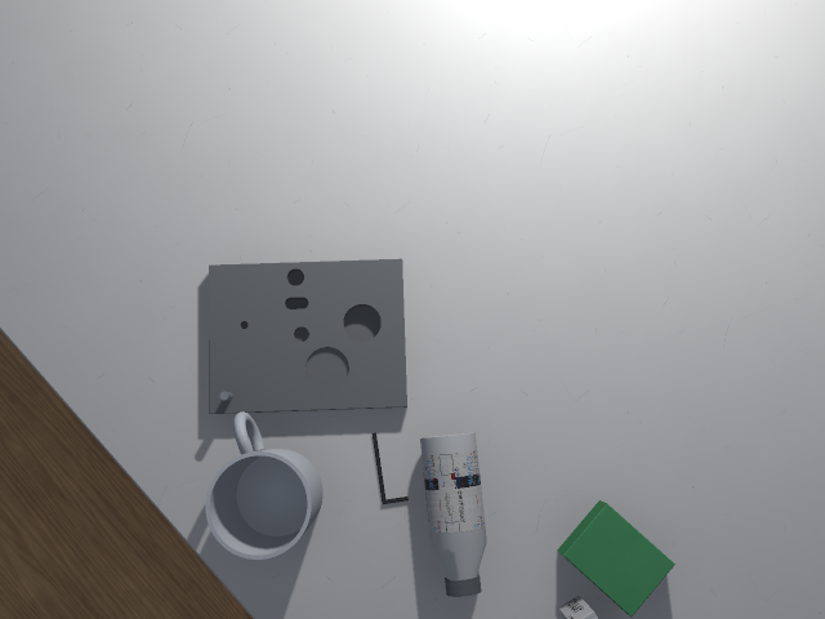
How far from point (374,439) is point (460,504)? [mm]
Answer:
about 101 mm
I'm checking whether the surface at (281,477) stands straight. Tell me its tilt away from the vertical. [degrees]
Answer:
about 90 deg
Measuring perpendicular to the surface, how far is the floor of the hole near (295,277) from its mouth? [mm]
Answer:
about 11 mm
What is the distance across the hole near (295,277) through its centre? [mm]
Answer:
about 16 mm
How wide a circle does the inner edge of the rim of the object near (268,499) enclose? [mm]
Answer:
about 75 mm
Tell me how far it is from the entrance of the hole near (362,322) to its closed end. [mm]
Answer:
about 13 mm
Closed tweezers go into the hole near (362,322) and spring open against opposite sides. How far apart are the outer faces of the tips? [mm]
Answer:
about 34 mm
